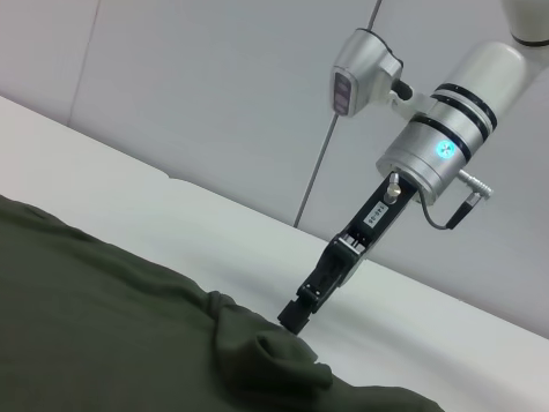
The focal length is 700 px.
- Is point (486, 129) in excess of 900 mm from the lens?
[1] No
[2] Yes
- [1] No
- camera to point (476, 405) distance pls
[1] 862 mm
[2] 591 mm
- [2] 591 mm
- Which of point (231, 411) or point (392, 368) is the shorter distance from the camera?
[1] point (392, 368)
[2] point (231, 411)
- [2] point (231, 411)
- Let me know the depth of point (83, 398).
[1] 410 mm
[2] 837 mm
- [1] 410 mm
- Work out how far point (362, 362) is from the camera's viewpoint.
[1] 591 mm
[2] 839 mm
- [1] 591 mm
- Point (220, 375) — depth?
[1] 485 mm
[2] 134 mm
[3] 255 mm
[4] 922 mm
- [1] 485 mm
